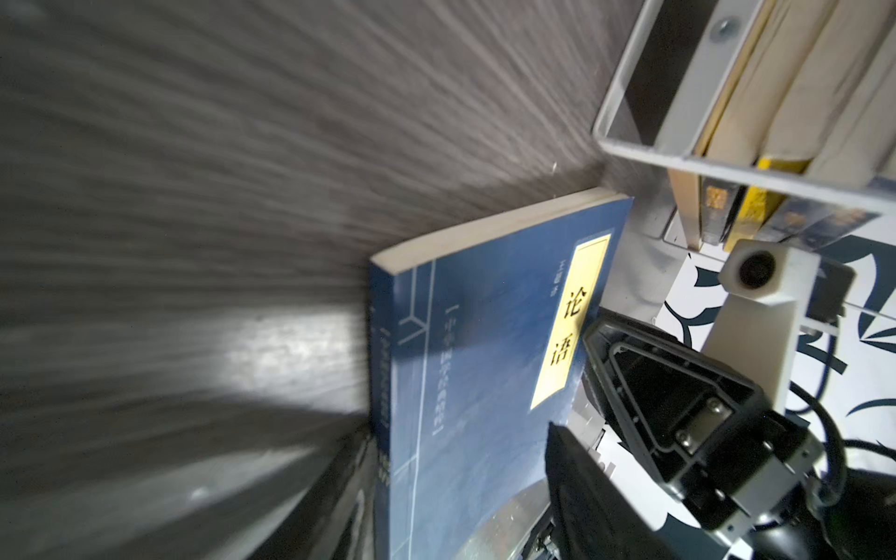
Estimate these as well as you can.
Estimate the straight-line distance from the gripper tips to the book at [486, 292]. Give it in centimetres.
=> about 4.5 cm
